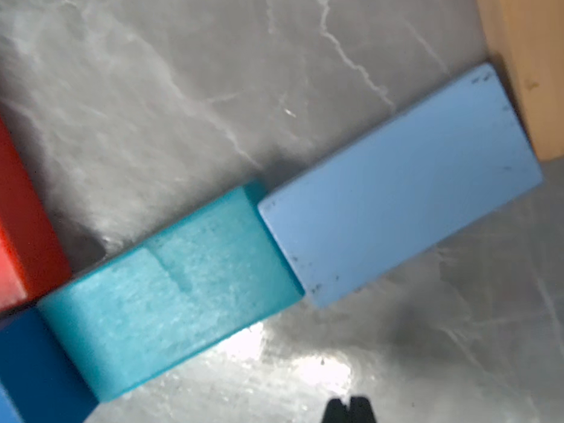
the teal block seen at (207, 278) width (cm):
2.9
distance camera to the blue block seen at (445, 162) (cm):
9.3
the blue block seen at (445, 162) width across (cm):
2.8
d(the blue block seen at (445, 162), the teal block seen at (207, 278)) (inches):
2.4
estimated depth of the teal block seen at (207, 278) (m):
0.099
